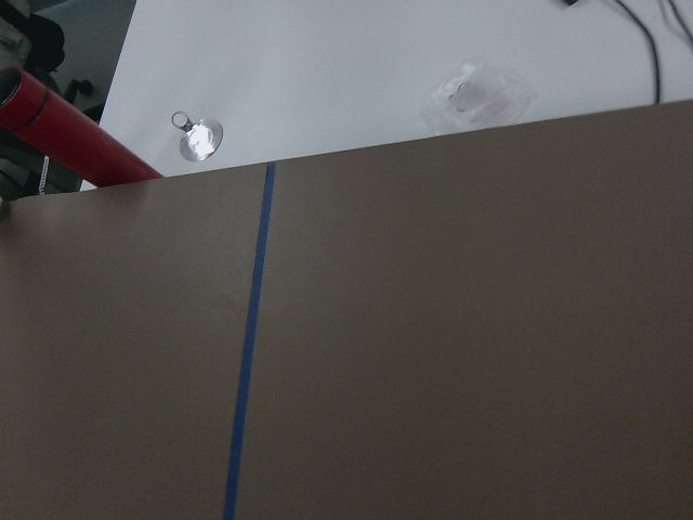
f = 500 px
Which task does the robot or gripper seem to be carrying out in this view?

No clear task is visible

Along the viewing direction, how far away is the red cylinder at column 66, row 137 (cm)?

53.0 cm

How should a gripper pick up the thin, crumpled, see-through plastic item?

Pinch it gently by a raised fold, since it looks light and flimsy.

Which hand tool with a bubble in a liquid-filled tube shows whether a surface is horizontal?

A spirit level

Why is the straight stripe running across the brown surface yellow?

It isn't yellow; the stripe is blue.

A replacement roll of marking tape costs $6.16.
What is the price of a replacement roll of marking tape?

It costs $6.16.

